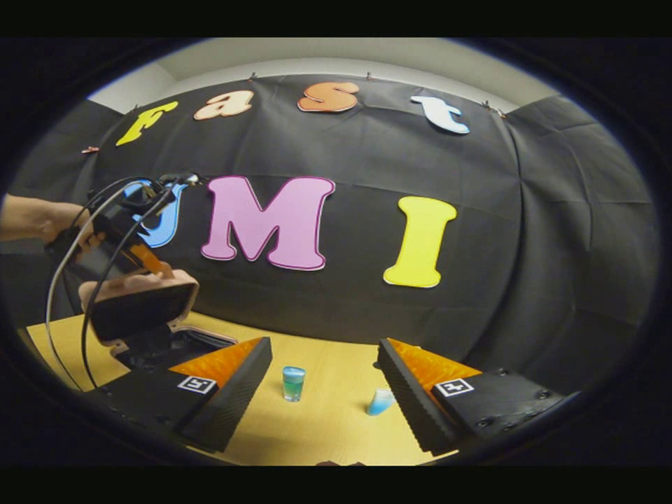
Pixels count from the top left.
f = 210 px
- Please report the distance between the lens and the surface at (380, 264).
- 54.5 centimetres from the camera.
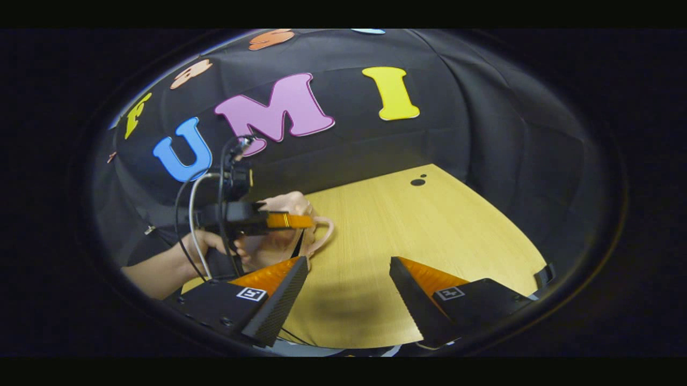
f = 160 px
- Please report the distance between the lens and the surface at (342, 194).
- 64.4 centimetres from the camera.
